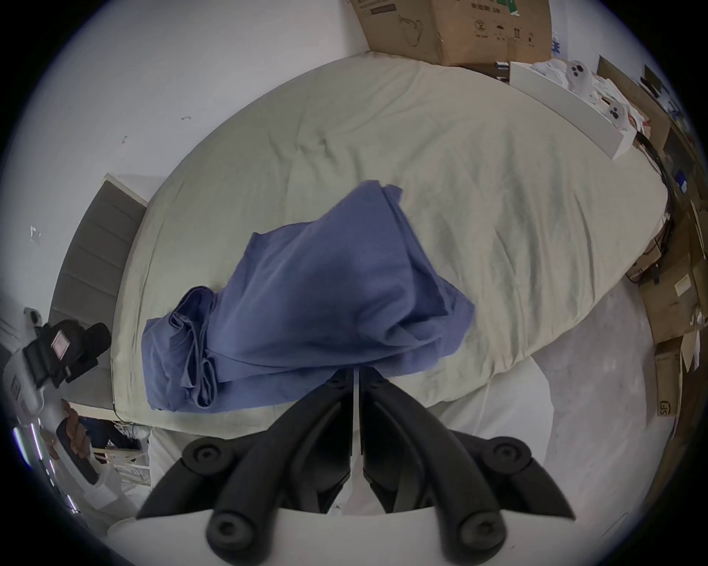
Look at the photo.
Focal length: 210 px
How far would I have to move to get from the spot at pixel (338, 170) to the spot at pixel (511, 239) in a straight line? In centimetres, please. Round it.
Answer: 21
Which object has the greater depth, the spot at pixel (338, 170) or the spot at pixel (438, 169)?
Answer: spot at pixel (338, 170)
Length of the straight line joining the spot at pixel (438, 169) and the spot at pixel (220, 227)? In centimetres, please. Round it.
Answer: 32
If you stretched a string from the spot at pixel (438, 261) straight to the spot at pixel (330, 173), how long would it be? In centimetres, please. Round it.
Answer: 17
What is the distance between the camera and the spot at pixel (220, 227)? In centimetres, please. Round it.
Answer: 29
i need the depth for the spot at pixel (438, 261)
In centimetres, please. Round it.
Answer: 16
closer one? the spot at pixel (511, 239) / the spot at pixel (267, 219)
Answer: spot at pixel (511, 239)
